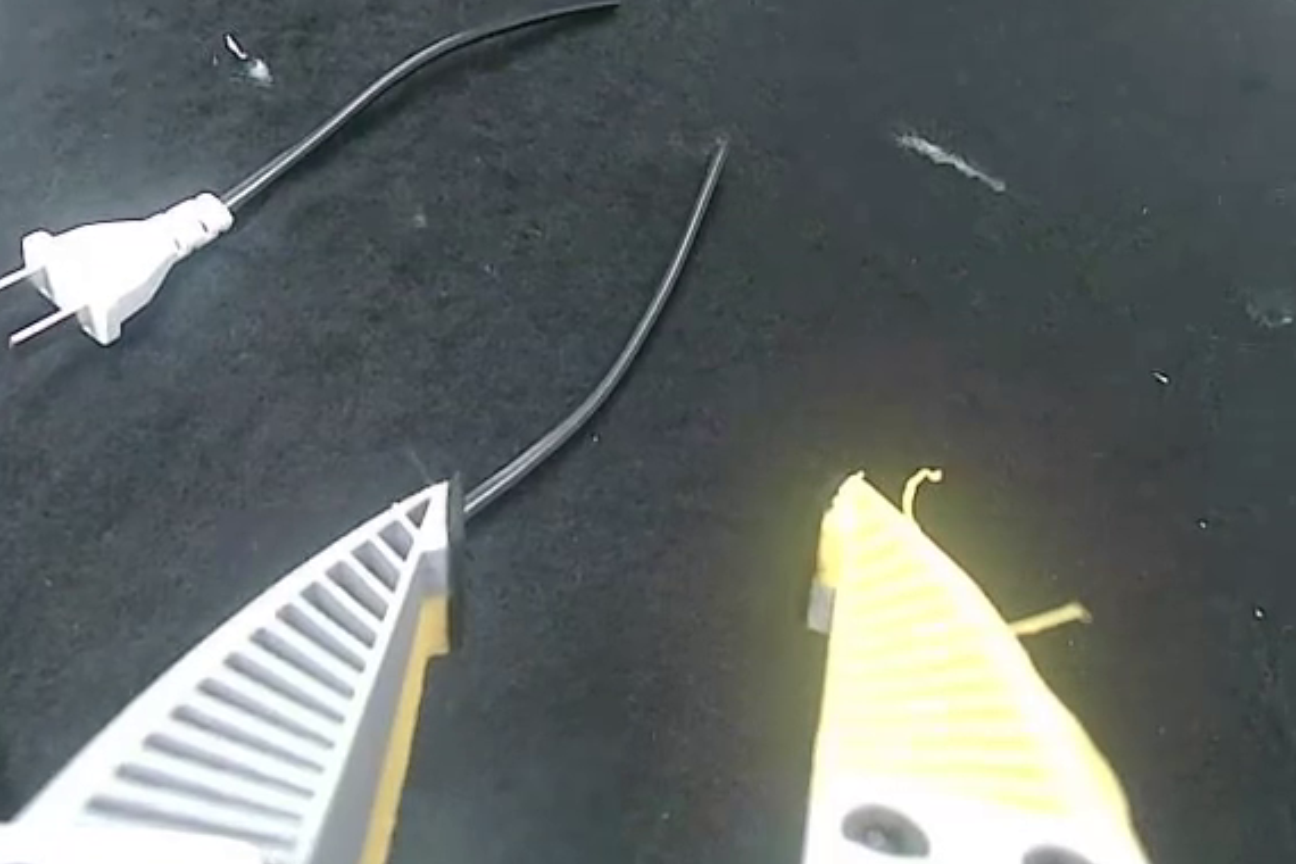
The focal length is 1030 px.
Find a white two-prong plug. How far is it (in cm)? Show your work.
Pixel: (96, 271)
Opposite edges: (69, 229), (144, 305)
Size in the image = sqrt((144 - 69)^2 + (305 - 229)^2) = 107 px
Actual size: about 2.0 cm
Distance = focal length * actual size / size in the image = 1030 * 2.0 / 107 = 19.3 cm
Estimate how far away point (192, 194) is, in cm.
22.9
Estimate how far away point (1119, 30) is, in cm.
34.4
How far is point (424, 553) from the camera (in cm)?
11.1
